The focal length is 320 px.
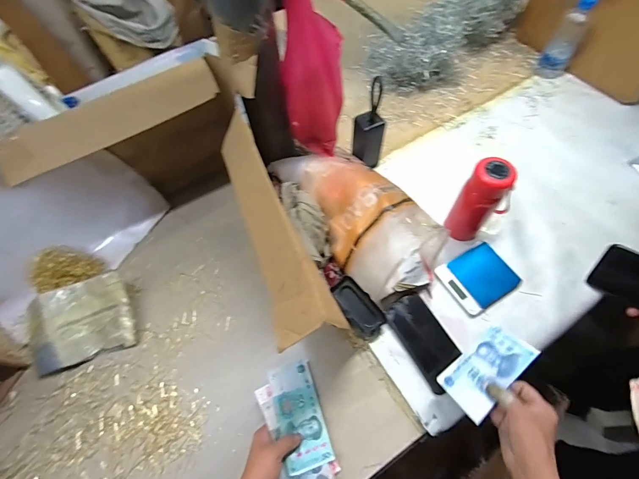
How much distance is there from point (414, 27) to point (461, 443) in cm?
118.3

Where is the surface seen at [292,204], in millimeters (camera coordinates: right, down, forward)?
(-52, -67, 620)

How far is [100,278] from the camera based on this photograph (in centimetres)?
59.7

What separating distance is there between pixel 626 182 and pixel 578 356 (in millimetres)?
775

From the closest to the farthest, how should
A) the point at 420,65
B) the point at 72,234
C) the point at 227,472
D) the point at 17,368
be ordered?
the point at 227,472, the point at 17,368, the point at 72,234, the point at 420,65

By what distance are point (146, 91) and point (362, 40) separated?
2.493 feet

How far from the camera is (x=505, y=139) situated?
0.797 metres

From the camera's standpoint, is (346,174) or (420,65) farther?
(420,65)

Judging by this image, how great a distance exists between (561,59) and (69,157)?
1.167 m

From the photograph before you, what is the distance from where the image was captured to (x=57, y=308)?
58.5 cm

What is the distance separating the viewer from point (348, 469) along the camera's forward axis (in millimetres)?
488

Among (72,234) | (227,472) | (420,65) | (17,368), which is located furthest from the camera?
(420,65)

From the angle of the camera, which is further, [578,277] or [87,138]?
[578,277]

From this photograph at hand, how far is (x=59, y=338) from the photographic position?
0.575m

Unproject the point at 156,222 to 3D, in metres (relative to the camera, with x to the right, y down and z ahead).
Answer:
(-0.368, -0.038, 0.729)

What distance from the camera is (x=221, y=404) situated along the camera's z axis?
0.542m

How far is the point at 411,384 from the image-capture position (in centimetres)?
53.4

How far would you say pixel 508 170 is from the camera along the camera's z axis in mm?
523

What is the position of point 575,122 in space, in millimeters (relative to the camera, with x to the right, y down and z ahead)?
(642, -292, 809)

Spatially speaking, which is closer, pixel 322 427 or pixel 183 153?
pixel 322 427

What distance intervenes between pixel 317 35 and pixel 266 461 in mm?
633

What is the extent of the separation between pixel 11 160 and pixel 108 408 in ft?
1.421

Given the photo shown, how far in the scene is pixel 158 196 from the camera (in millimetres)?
728
